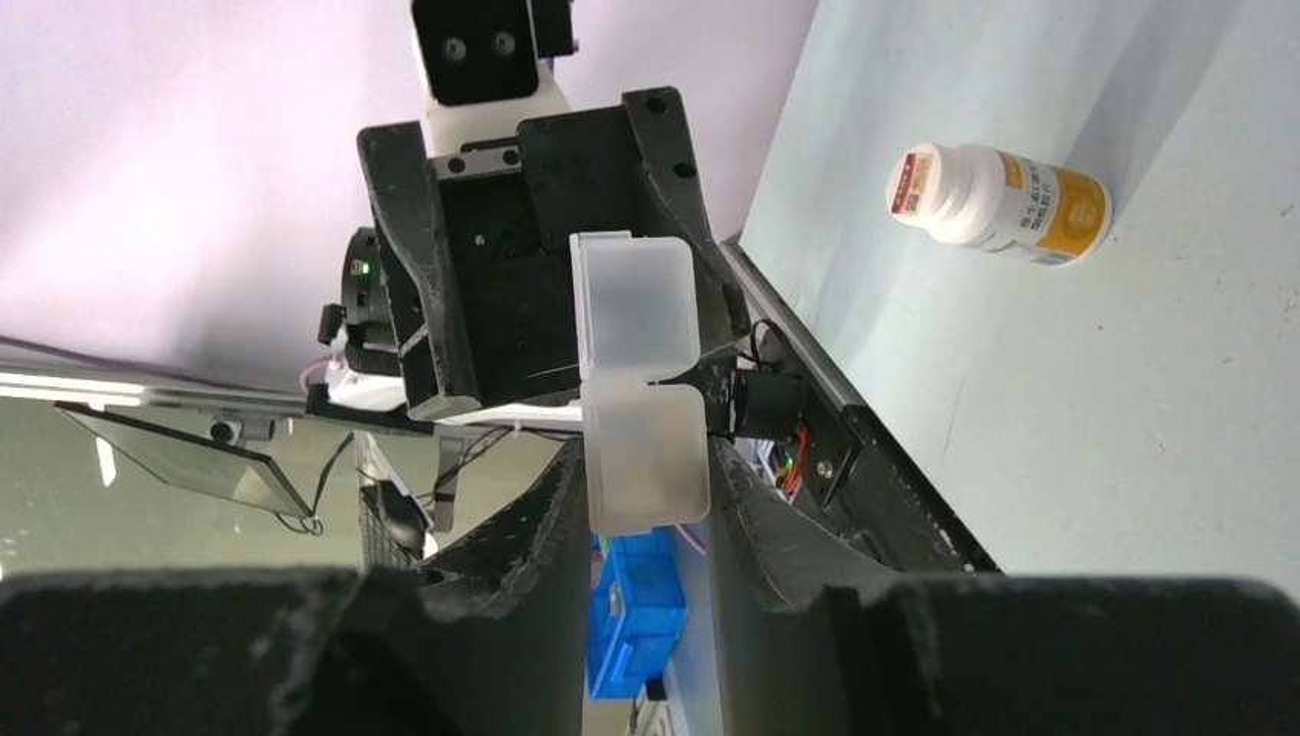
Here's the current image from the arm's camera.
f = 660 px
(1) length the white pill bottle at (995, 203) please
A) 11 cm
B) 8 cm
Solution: A
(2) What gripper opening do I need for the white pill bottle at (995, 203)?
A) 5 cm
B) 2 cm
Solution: A
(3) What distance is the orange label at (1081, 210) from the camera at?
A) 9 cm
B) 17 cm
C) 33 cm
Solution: C
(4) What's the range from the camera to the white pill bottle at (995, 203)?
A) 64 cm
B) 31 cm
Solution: B
